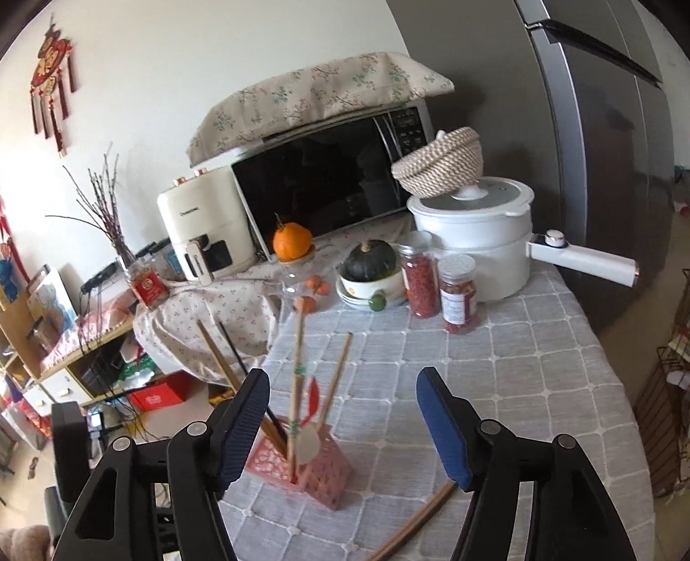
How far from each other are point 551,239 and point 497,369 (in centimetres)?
22.6

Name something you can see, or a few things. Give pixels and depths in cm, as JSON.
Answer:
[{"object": "loose chopsticks", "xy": [411, 532], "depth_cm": 19.3}, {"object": "holder", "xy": [306, 470], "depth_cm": 20.7}]

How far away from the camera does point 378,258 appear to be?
53.2 centimetres

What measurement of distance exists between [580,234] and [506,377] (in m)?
0.355

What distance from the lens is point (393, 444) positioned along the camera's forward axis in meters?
0.302

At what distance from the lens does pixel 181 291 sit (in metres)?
0.707

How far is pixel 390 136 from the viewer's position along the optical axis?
1.863 feet

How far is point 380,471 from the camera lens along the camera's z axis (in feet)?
0.902

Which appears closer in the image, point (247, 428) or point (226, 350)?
point (247, 428)

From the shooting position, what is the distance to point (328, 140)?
55.9cm

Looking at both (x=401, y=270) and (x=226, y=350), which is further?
(x=226, y=350)

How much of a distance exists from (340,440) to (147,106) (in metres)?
1.118

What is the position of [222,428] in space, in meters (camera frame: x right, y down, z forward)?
(-0.038, 0.045, 0.073)

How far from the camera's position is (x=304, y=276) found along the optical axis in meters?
0.592

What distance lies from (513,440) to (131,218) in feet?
3.831

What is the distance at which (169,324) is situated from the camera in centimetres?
67.6

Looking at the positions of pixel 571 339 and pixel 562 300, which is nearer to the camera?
pixel 571 339

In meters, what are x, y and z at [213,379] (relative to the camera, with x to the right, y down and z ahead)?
(-0.388, 0.284, 0.723)
